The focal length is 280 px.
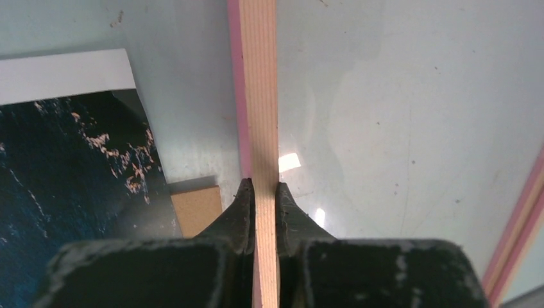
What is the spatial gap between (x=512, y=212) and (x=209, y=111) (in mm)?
366

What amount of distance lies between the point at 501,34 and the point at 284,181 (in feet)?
0.617

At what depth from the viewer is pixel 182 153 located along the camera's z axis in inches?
5.98

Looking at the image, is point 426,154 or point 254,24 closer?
point 254,24

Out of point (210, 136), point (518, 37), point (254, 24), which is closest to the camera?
point (254, 24)

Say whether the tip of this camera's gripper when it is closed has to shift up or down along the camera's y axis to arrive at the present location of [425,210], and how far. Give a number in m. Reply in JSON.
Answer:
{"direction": "down", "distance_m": 0.034}

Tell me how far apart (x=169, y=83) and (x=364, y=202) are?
16.8 centimetres

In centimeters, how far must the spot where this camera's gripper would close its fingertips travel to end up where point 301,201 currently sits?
5.5

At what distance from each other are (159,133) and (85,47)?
0.049m

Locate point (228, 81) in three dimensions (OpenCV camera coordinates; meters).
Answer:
(-0.024, -0.039, 0.144)

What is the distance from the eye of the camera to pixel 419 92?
192 millimetres

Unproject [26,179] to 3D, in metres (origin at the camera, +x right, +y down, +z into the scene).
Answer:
(-0.116, 0.012, 0.128)

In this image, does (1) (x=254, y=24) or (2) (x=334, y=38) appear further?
(2) (x=334, y=38)

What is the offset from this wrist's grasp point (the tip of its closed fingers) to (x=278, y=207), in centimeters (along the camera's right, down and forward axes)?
(0.4, 0.2, -4.3)

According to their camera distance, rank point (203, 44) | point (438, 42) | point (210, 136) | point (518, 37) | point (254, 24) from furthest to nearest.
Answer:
point (518, 37), point (438, 42), point (210, 136), point (203, 44), point (254, 24)

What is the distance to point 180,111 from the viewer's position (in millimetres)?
142

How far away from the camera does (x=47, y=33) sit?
111mm

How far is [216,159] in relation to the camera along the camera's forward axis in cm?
16.1

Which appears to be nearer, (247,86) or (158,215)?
(247,86)

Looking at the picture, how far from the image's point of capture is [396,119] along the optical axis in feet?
0.641

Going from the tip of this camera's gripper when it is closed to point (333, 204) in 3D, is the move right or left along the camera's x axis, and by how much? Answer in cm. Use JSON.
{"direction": "right", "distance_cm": 4.7}

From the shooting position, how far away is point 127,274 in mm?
32

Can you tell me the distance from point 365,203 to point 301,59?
0.427 feet

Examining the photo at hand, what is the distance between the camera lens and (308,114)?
0.169 meters

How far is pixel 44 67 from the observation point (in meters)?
0.115

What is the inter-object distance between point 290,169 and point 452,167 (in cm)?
15.9

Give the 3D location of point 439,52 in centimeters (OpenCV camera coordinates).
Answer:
(11.1, -6.9, 18.4)
